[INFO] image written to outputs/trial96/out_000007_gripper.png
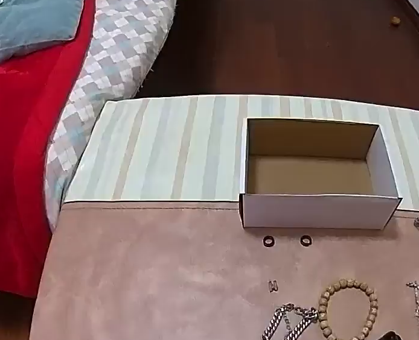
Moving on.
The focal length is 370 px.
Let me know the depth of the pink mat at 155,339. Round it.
37 centimeters
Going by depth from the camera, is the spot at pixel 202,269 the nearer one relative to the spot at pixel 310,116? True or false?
true
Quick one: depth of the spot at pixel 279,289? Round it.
39 centimeters
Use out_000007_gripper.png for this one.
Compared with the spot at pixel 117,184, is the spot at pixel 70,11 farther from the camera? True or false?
true
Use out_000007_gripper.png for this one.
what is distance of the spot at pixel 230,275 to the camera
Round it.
41 centimeters
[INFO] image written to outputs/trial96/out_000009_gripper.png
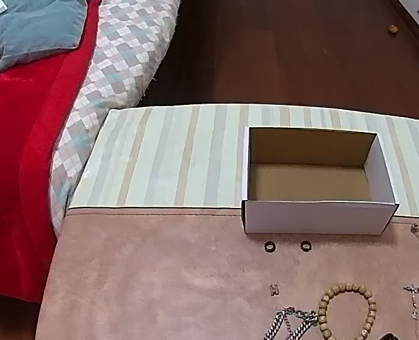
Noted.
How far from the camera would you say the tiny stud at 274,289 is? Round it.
40 centimeters
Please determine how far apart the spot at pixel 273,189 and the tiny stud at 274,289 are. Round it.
15 centimeters
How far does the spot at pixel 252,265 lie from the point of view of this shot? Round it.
43 centimeters
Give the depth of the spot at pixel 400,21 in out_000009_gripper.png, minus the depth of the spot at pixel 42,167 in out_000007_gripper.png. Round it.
128 centimeters
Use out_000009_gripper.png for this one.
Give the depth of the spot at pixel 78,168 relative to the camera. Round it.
55 centimeters
